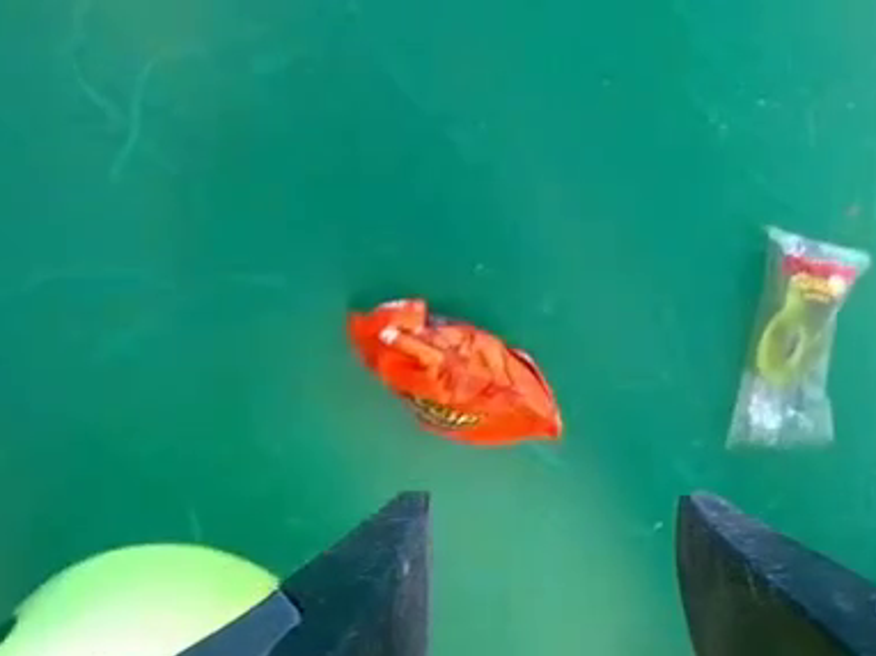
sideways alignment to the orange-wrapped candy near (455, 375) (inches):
left by 1
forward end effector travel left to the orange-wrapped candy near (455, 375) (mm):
118
